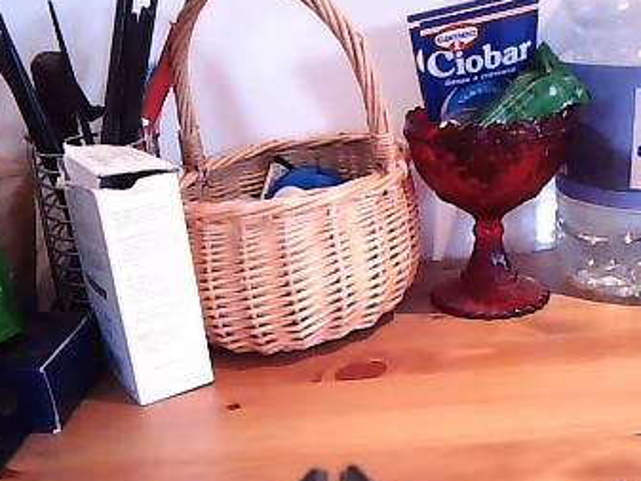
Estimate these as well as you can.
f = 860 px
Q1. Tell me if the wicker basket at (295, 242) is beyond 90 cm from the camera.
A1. nope

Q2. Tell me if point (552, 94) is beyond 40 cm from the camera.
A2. yep

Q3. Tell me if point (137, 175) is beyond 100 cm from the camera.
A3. nope

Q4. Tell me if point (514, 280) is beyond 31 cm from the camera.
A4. yep

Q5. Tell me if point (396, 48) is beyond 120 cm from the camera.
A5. nope

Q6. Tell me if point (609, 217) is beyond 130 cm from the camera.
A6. nope

